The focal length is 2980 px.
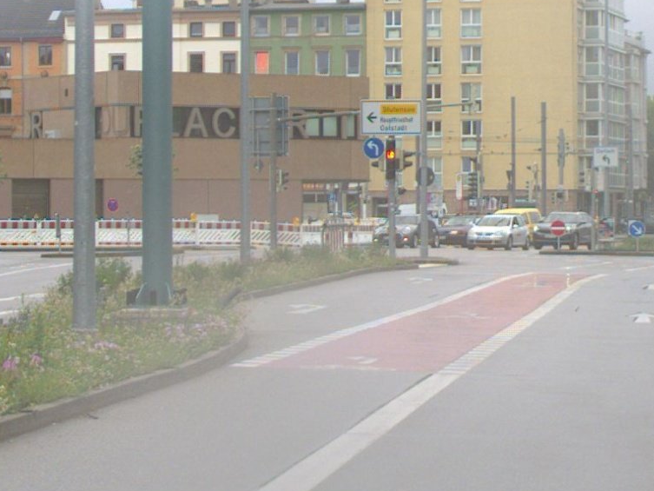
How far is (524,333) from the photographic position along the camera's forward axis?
35409 millimetres

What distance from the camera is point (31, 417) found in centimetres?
1801

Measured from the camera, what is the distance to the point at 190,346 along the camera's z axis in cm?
2565

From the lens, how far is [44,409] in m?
18.8
